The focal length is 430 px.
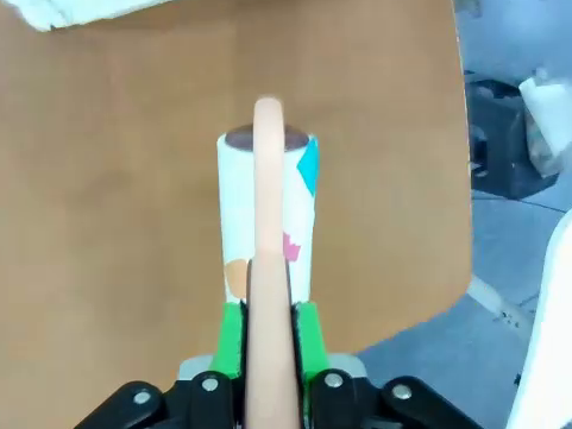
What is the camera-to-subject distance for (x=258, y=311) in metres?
0.145

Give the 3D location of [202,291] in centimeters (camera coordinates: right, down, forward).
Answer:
(-7.2, 6.7, 36.4)

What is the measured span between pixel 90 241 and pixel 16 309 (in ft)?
0.308

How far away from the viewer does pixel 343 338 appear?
1.442 feet

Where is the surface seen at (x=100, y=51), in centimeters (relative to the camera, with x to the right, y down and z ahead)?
(-13.2, -11.8, 27.4)

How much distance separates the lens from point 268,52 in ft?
1.039

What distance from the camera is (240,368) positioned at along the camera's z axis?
12.3 centimetres

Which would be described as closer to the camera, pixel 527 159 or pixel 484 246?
pixel 527 159

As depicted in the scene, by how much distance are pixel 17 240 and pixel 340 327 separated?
0.318 meters

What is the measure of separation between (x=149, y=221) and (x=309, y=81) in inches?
6.67

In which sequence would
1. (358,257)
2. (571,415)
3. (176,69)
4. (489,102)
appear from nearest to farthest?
1. (176,69)
2. (358,257)
3. (571,415)
4. (489,102)

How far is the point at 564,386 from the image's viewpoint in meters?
0.587

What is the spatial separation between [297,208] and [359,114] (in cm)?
19.4

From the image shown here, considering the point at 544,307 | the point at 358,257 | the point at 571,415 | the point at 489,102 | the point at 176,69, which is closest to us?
the point at 176,69

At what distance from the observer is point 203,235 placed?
1.140ft

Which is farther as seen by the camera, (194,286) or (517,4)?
(517,4)

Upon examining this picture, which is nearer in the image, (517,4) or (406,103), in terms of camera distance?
(406,103)

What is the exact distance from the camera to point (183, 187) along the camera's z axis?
329 millimetres

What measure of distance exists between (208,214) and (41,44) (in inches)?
7.37

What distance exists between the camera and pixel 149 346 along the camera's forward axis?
0.363 metres

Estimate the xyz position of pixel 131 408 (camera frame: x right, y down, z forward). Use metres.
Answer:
(-0.040, 0.050, 0.099)

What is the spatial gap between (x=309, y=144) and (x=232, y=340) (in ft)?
0.332

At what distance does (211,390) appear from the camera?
0.107 metres
